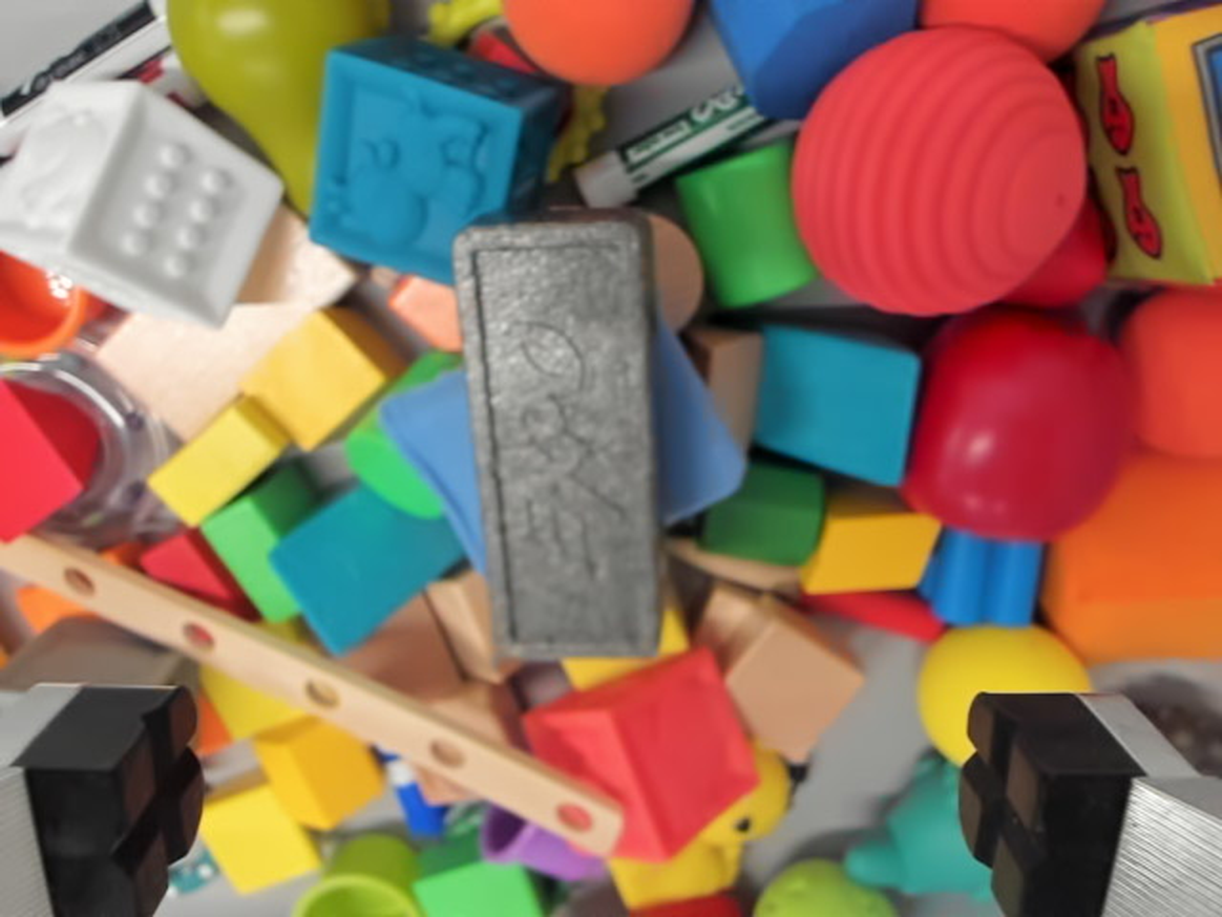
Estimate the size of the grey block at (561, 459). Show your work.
Physical span ≈ 12.7 cm
Edge pixels: (551, 215), (570, 656)
Apparent span = √((570 - 551)² + (656 - 215)²) = 441 px
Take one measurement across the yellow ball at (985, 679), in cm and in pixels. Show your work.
Physical span ≈ 5.7 cm
Edge pixels: (922, 717), (1055, 639)
Apparent span = √((1055 - 922)² + (717 - 639)²) = 154 px
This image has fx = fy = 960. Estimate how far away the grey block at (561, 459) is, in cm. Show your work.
Distance from the camera = focal length · physical span / apparent span = 960 · 12.7 / 441 = 27.6 cm
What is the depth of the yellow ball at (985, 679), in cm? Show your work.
Distance from the camera = focal length · physical span / apparent span = 960 · 5.7 / 154 = 35.5 cm
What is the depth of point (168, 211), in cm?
29.4
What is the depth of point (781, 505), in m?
0.35
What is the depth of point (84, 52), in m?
0.33
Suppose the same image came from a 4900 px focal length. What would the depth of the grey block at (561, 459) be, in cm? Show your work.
Distance from the camera = focal length · physical span / apparent span = 4900 · 12.7 / 441 = 141.1 cm
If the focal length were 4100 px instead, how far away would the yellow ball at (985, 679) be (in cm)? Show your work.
Distance from the camera = focal length · physical span / apparent span = 4100 · 5.7 / 154 = 151.8 cm
